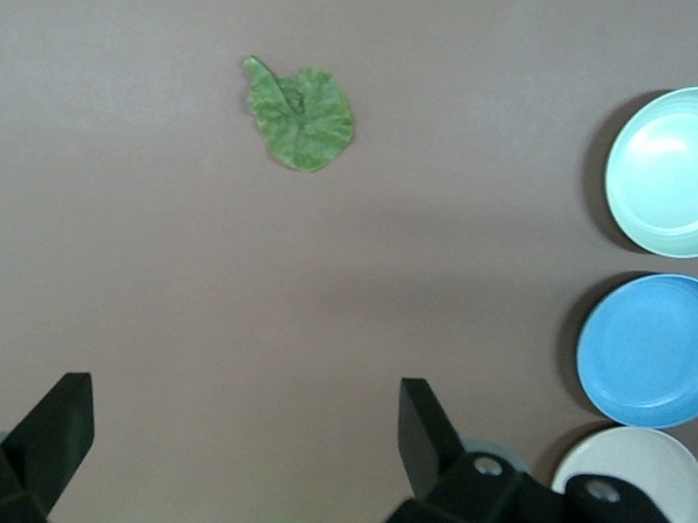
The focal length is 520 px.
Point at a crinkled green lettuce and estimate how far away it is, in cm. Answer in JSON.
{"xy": [304, 113], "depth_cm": 59.9}
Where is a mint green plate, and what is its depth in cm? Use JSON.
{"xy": [656, 163], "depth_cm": 60.4}
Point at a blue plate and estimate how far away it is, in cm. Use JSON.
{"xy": [642, 344], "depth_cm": 63.6}
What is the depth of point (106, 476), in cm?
66.3
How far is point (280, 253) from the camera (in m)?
0.627
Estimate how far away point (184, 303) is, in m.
0.634
